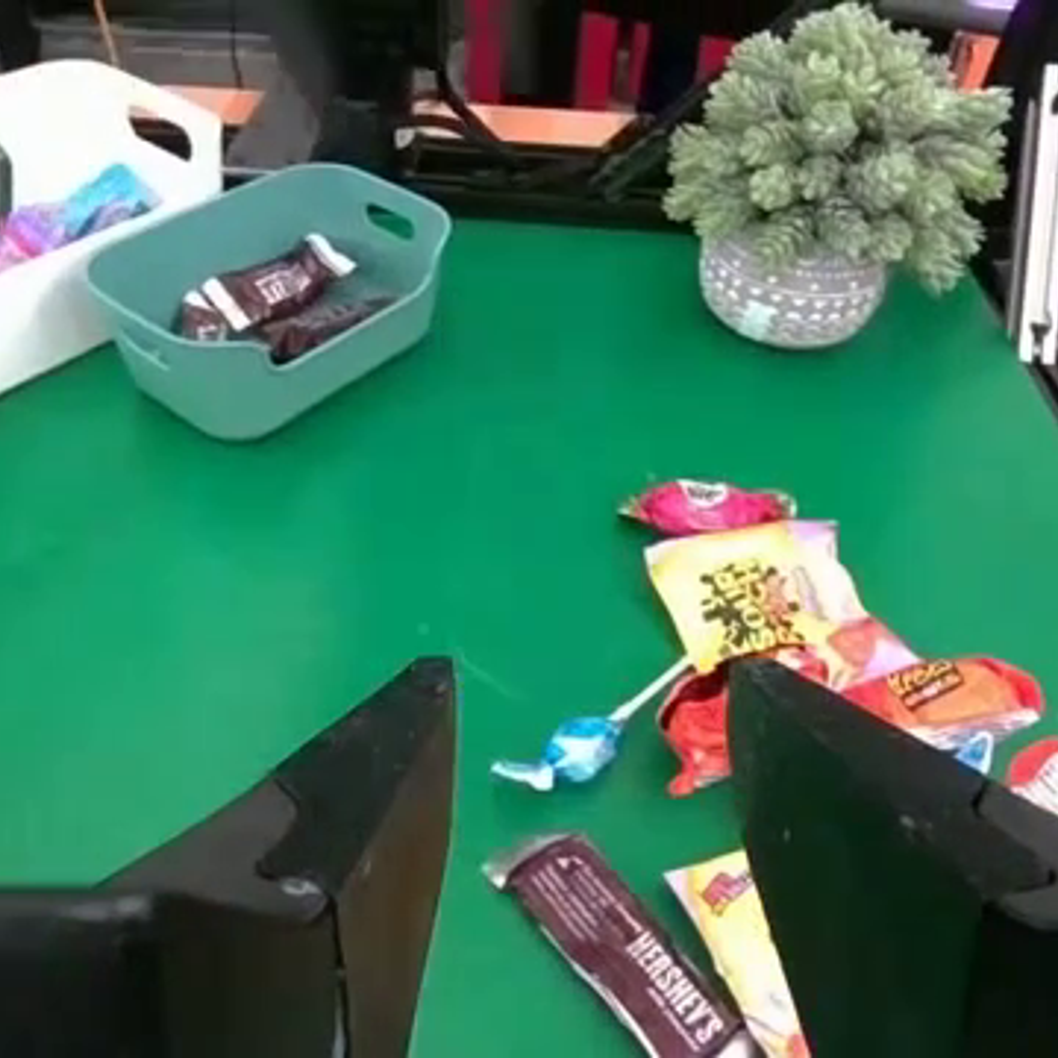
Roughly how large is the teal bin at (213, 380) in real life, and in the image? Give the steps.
Real size ≈ 16.0 cm
Edges: (130, 366), (448, 221)
Size in pixels = √((448 − 130)² + (366 − 221)²) = 349 px
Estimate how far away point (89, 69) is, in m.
0.500
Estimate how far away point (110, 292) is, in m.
0.418
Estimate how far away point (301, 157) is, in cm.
56.1
